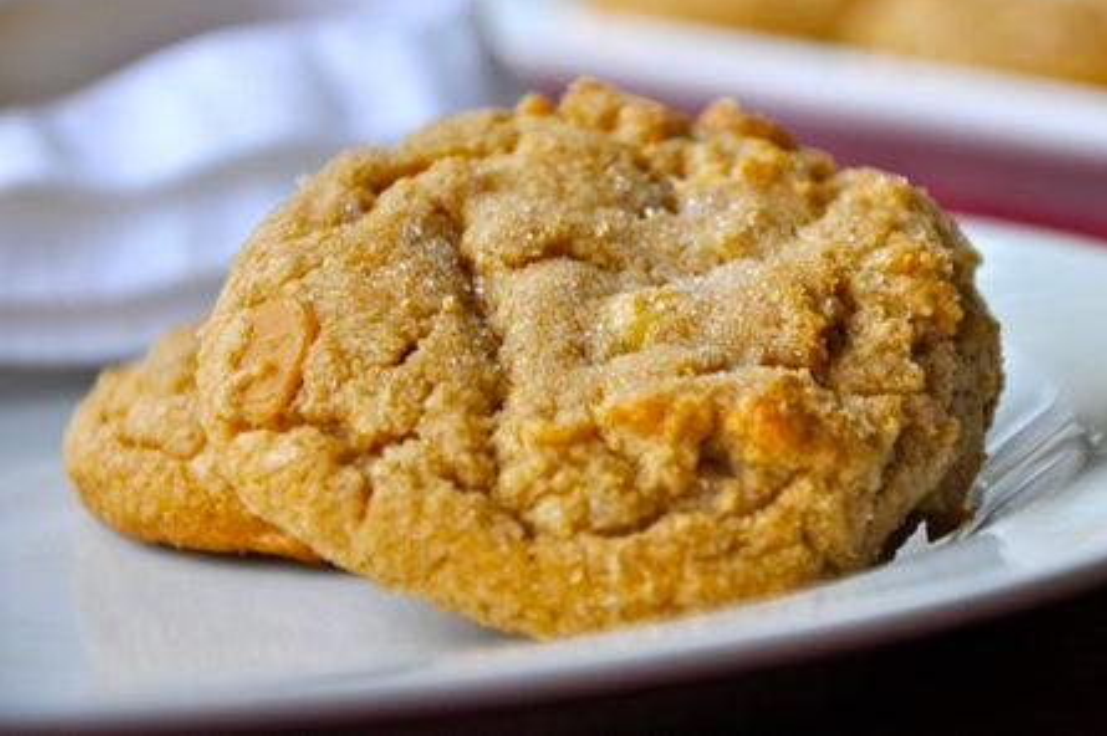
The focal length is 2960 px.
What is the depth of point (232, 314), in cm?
24.5
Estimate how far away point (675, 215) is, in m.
0.258
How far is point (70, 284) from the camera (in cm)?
33.6
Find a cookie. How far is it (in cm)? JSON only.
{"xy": [603, 364], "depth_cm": 23.6}
